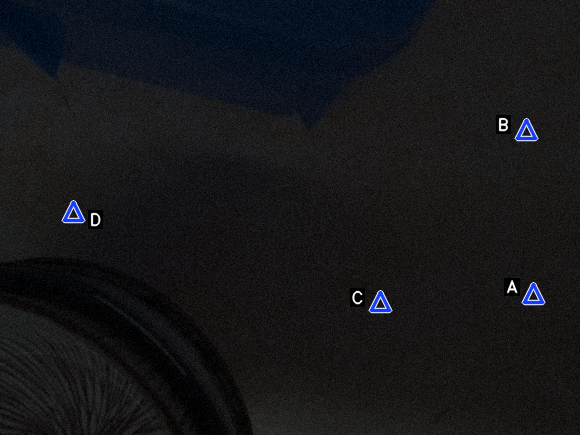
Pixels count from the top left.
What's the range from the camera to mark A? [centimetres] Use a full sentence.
The scene depth at mark A is 18.4 cm.

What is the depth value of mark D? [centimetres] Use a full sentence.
The estimated depth of mark D from the camera is 16.6 cm.

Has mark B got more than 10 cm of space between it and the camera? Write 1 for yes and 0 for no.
1

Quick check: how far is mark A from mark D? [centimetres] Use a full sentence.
The straight-line distance between mark A and mark D is 18.3 cm.

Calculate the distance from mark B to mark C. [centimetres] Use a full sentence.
The segment joining mark B and mark C has a length of 8.2 cm.

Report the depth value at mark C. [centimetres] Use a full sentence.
The camera is separated from mark C by 17.8 cm.

